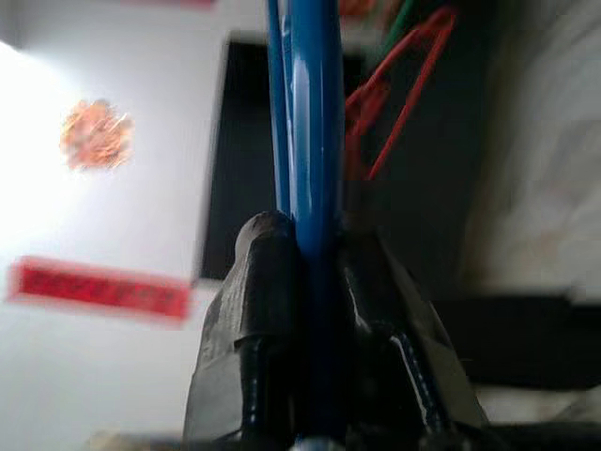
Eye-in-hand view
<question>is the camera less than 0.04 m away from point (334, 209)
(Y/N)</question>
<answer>N.</answer>
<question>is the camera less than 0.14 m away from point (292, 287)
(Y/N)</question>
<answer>Y.</answer>
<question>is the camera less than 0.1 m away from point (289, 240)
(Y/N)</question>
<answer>Y.</answer>
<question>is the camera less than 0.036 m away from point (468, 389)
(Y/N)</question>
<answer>N.</answer>
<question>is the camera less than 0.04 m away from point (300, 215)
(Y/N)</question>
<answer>N.</answer>
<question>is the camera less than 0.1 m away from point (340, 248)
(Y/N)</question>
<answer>Y.</answer>
